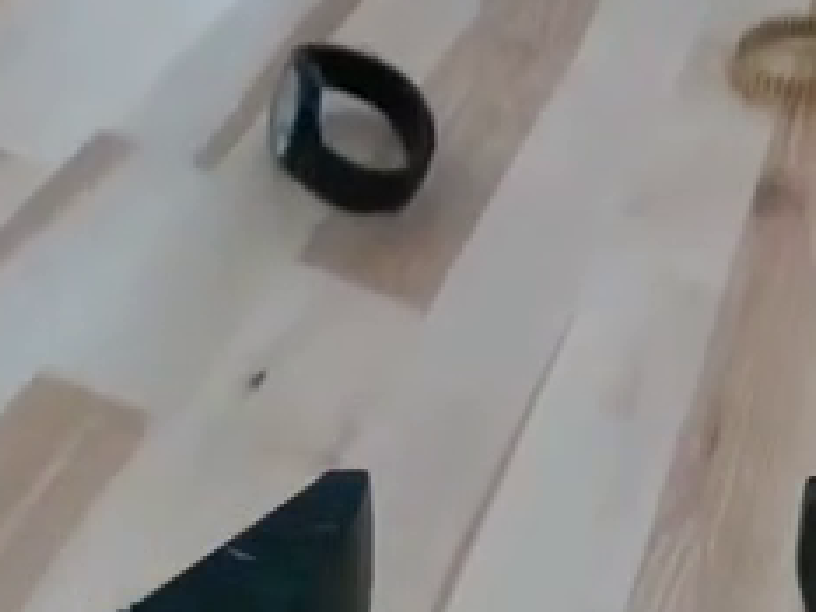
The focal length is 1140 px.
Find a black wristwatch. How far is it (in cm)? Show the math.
Position in the image: (358, 187)
Edge pixels: (274, 96), (428, 164)
Size in the image = √((428 − 274)² + (164 − 96)²) = 168 px
Actual size ≈ 5.7 cm
Depth = focal length × actual size ÷ size in the image = 1140 × 5.7 ÷ 168 = 38.7 cm
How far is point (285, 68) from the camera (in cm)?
39.8
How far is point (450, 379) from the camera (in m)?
0.347
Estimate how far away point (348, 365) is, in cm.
34.4
